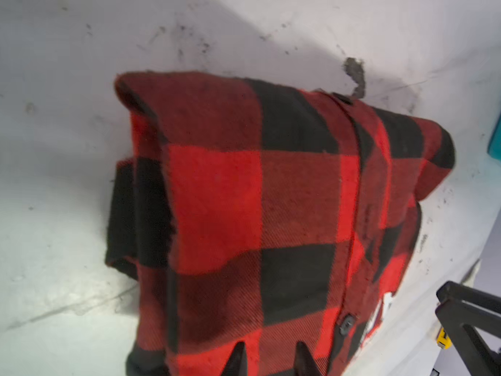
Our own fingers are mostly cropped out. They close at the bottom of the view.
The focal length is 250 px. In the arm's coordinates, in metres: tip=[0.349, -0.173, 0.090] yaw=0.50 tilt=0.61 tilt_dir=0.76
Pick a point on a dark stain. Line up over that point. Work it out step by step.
Dark stain: pixel (354, 69)
Spot straight below the gripper: (242, 321)
Error right in the picture: about 0.120 m
Error up in the picture: about 0.117 m
Picture right, in the arm's axes = (cos(yaw), sin(yaw)) = (cos(0.50), sin(0.50)) = (0.878, 0.479)
Picture up, in the arm's axes = (-sin(yaw), cos(yaw)) = (-0.479, 0.878)
Move = error right * picture right + error up * picture up = 0.120 * (0.878, 0.479) + 0.117 * (-0.479, 0.878) = (0.049, 0.160) m
Goal = tip + move = (0.349, -0.173) + (0.049, 0.160) = (0.398, -0.013) m
Distance to move = sqrt(0.049^2 + 0.160^2) = 0.167 m
Already lined up (within 0.02 m)? 0.167 >= 0.02, so no
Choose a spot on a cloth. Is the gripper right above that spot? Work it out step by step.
Cloth: pixel (271, 185)
Spot straight below the gripper: (242, 321)
Error right in the picture: about 0.015 m
Error up in the picture: about 0.057 m
Picture right, in the arm's axes = (cos(yaw), sin(yaw)) = (cos(0.50), sin(0.50)) = (0.878, 0.479)
Picture up, in the arm's axes = (-sin(yaw), cos(yaw)) = (-0.479, 0.878)
Move = error right * picture right + error up * picture up = 0.015 * (0.878, 0.479) + 0.057 * (-0.479, 0.878) = (-0.014, 0.057) m
Goal = tip + move = (0.349, -0.173) + (-0.014, 0.057) = (0.335, -0.116) m
Distance to move = sqrt((-0.014)^2 + 0.057^2) = 0.059 m
Lined up (within 0.02 m)? 0.059 >= 0.02, so no
